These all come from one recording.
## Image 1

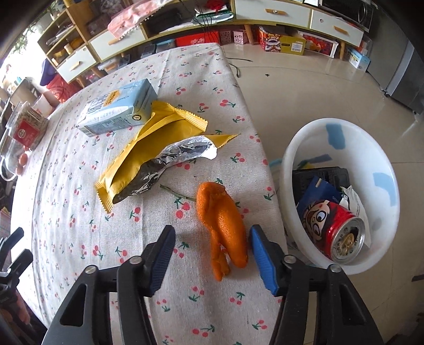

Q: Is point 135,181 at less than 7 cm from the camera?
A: Nope.
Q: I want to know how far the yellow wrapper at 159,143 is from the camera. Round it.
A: Its depth is about 14 cm.
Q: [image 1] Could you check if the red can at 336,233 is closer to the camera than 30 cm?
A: Yep.
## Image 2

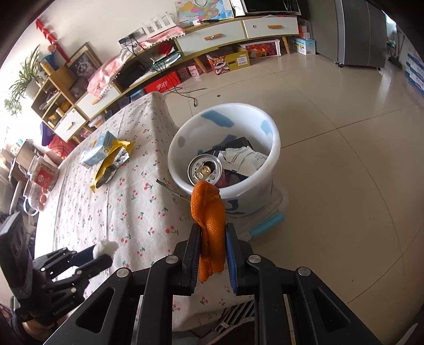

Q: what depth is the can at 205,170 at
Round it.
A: Roughly 22 cm from the viewpoint.
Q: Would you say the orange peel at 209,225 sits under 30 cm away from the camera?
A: Yep.
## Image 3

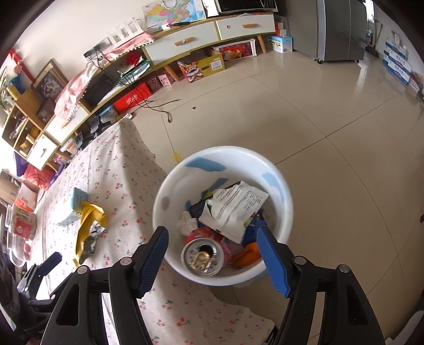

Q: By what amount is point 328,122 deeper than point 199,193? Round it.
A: Just about 25 cm.
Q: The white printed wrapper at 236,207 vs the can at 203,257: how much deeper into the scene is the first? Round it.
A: It's 7 cm farther away.
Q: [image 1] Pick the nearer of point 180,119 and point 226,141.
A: The closer one is point 226,141.
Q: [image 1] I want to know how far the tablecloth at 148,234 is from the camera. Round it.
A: The tablecloth at 148,234 sits about 13 cm away.
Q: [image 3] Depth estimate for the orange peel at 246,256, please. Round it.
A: I'd say 22 cm.
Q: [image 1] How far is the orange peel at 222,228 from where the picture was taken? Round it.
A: The orange peel at 222,228 sits about 11 cm away.
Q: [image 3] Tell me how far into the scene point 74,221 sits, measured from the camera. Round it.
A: Looks like 24 cm.
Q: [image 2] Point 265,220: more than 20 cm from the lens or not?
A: Yep.
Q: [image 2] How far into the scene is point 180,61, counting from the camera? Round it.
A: Maybe 88 cm.
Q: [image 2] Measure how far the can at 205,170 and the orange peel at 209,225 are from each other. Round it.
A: Estimated: 12 cm.
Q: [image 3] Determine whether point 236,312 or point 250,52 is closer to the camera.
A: Point 236,312 is closest.
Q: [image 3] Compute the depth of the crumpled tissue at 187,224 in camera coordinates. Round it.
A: 26 cm or so.
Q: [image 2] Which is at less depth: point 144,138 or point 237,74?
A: Point 144,138, by the look of it.
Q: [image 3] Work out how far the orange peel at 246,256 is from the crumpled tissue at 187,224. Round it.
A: Best guess: 11 cm.
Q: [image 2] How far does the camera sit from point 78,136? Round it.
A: Its depth is about 113 cm.
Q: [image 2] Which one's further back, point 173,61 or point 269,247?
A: Point 173,61 is the farther one.
